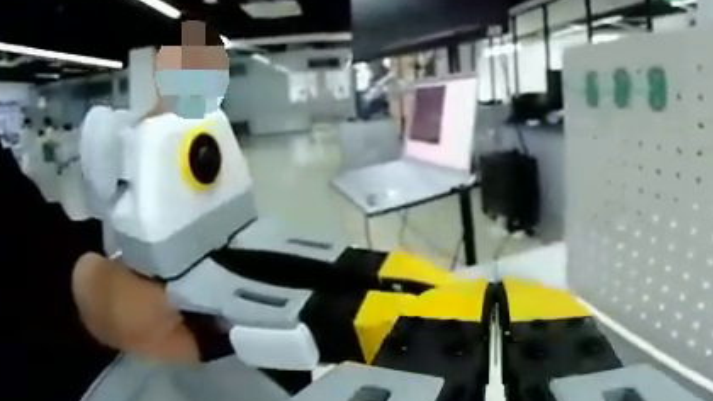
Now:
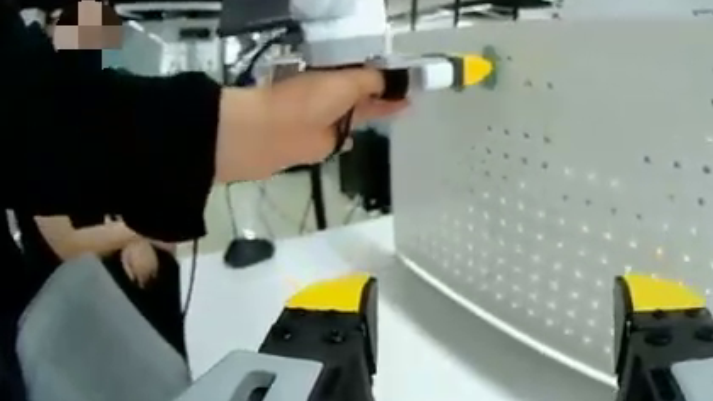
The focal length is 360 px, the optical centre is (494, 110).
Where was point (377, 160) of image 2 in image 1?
[524, 183]
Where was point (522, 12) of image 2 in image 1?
[656, 21]
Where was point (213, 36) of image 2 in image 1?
[342, 64]
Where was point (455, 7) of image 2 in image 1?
[587, 21]
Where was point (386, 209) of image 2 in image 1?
[534, 232]
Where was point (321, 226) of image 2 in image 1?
[470, 255]
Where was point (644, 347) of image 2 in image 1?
on the gripper
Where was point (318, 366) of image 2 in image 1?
on the gripper
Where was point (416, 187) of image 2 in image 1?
[600, 222]
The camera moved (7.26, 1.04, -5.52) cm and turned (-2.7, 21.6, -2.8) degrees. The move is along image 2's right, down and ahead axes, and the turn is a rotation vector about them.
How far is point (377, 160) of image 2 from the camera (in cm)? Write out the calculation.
In image 1: (524, 183)
Lens distortion: small
Corrected for the turn = (524, 183) rotated by (2.7, -21.6, 2.8) degrees = (382, 166)
Parallax in y = 166 − 160 = 6 px, too small to triangulate
Estimated depth ≈ 265.0 cm
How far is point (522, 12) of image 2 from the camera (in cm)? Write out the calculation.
In image 1: (656, 21)
Lens distortion: too large to triangulate
Estimated depth ≈ 413.7 cm
